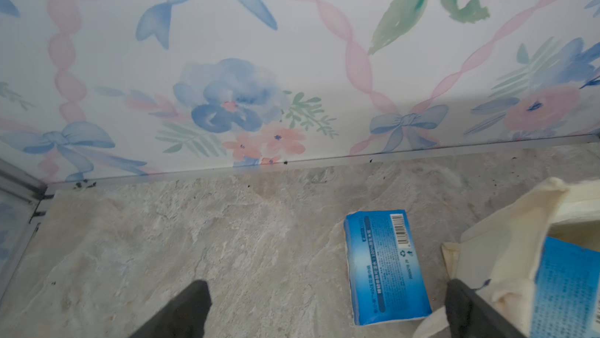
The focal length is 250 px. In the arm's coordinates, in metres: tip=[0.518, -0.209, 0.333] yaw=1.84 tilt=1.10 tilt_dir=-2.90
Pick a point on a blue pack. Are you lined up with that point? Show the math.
Blue pack: at (388, 291)
Spot straight below the gripper: (317, 326)
Error right in the picture ~ 0.090 m
Error up in the picture ~ 0.032 m
Picture right, in the arm's axes = (cos(yaw), sin(yaw)) = (cos(1.84), sin(1.84)) = (-0.266, 0.964)
Picture up, in the arm's axes = (-sin(yaw), cos(yaw)) = (-0.964, -0.266)
Move = error right * picture right + error up * picture up = 0.090 * (-0.266, 0.964) + 0.032 * (-0.964, -0.266) = (-0.055, 0.078) m
Goal = tip + move = (0.518, -0.209) + (-0.055, 0.078) = (0.463, -0.131) m
Distance to move = sqrt((-0.055)**2 + 0.078**2) = 0.095 m
Lined up (within 0.02 m)? 0.095 >= 0.02, so no
